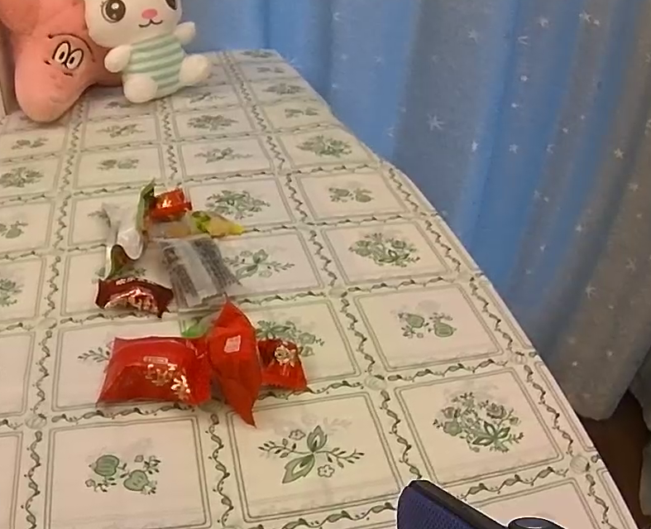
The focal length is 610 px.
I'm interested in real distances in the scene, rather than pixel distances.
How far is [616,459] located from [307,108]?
1098 millimetres

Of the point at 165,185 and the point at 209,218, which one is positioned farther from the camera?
the point at 165,185

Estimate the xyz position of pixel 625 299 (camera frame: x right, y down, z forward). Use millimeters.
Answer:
(631, 54, 1185)

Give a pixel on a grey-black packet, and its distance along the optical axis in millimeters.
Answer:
(198, 265), 421 millimeters

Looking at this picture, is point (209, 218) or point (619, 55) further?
point (619, 55)

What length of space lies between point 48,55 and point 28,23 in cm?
5.3

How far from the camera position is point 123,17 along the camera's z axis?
0.650 meters

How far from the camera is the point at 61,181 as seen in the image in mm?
545

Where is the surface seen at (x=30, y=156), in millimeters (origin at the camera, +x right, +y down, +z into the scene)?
(-300, -120, 587)

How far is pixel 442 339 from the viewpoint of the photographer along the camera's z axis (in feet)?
1.347

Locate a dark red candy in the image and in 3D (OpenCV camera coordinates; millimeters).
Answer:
[134, 294], at (-127, 19, 399)

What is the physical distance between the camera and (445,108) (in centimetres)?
101.2

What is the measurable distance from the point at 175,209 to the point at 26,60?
35.6 centimetres

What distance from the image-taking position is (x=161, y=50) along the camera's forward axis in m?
0.690

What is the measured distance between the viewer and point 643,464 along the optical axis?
1.263 m

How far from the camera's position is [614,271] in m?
1.181

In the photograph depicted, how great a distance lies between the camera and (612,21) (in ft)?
3.090

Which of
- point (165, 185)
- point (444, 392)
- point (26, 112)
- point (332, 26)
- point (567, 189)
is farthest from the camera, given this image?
point (567, 189)

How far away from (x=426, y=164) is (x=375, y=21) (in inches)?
10.32
